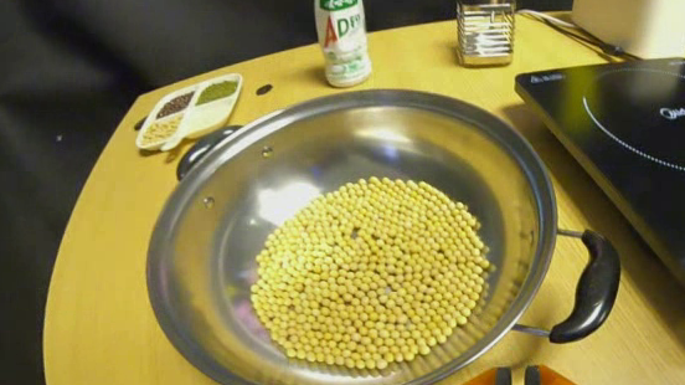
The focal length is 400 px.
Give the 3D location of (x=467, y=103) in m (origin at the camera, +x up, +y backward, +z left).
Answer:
(0.078, -0.285, -0.092)

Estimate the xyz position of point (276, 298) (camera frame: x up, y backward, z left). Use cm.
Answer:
(-8.3, -27.6, 5.3)

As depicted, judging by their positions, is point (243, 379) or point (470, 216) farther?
point (470, 216)

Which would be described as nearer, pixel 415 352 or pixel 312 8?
pixel 415 352

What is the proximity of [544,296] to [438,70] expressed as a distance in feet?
1.34

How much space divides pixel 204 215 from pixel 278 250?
0.07m

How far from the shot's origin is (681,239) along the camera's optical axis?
0.584ft

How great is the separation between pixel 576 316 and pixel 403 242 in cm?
14.5

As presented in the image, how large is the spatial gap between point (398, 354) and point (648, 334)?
0.527 ft

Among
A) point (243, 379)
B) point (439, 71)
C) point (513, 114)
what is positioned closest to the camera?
point (243, 379)

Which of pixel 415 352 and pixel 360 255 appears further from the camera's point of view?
pixel 360 255

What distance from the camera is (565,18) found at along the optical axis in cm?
61.3

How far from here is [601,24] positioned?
0.48 metres

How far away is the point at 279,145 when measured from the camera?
334 millimetres

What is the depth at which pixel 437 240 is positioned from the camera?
0.913ft

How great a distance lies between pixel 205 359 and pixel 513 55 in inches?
20.86

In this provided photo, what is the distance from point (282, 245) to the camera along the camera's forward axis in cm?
31.1

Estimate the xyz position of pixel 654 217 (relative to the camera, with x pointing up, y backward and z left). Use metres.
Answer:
(-0.021, -0.198, -0.199)

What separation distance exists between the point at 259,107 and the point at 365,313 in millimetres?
393

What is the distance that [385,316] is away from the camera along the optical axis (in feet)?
0.80

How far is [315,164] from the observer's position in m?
0.34

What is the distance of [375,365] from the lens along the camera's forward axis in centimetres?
21.9

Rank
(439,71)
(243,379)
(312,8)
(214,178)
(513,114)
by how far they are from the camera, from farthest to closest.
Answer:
(312,8)
(439,71)
(513,114)
(214,178)
(243,379)
